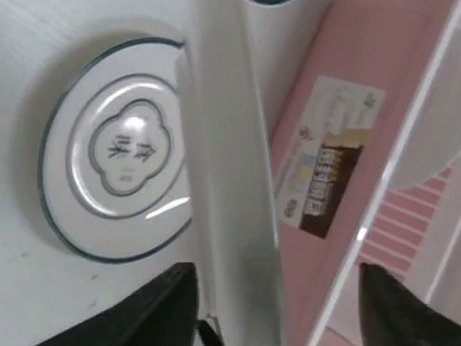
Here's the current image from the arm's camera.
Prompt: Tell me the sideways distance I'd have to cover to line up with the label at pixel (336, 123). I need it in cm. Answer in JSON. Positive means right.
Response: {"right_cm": 4.6}

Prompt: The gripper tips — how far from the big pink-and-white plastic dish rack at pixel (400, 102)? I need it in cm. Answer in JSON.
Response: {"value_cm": 36.0}

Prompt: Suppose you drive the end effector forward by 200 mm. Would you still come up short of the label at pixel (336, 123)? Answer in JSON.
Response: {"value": true}

